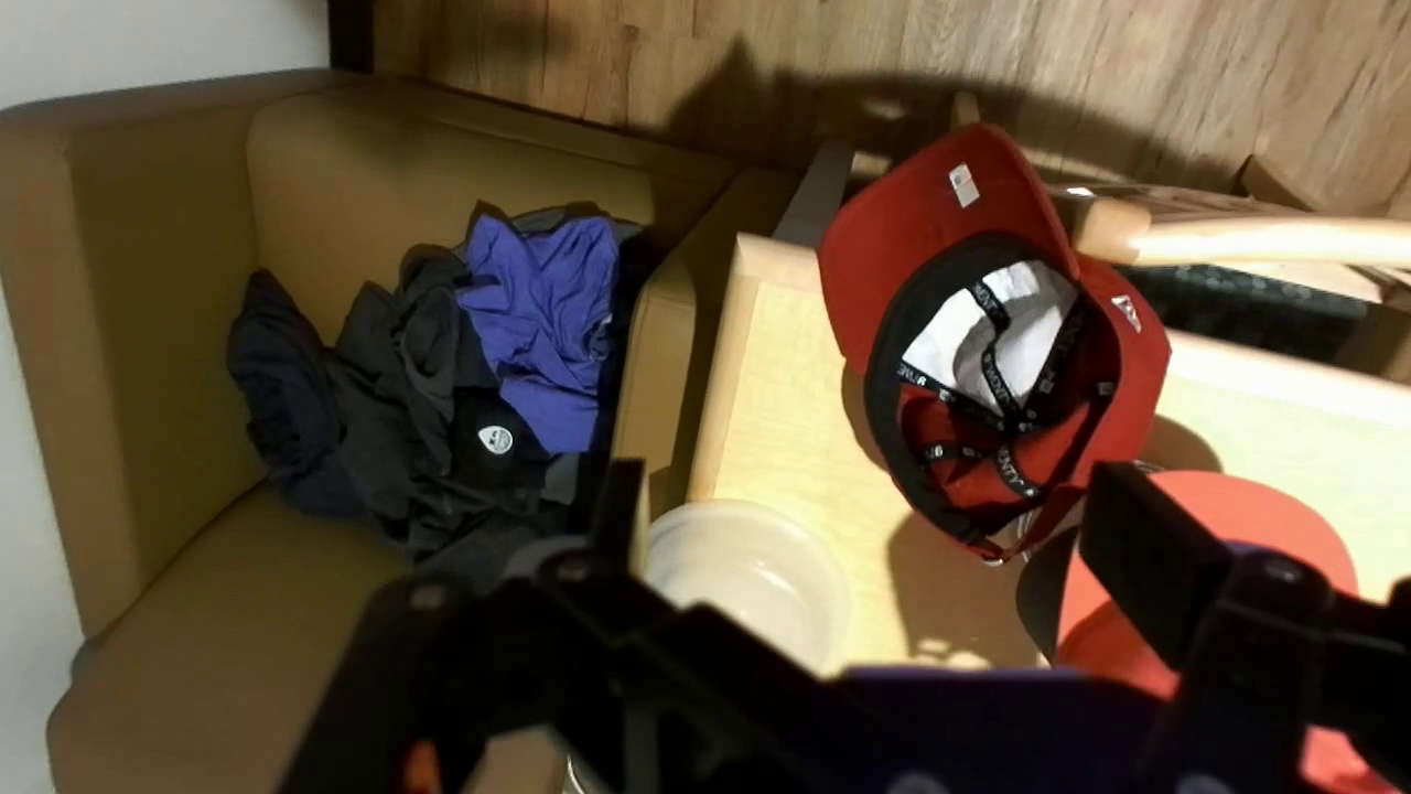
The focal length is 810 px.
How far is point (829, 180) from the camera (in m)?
0.95
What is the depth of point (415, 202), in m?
0.95
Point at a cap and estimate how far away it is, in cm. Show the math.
Position in the image: (1001, 340)
Opposite edges: (872, 432), (1081, 256)
Span in the image = √((1081 - 872)² + (432 - 256)²) = 273 px
Real span ≈ 18.3 cm
Depth = focal length × real span / span in the image = 810 × 18.3 / 273 = 54.3 cm
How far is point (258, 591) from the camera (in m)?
1.02
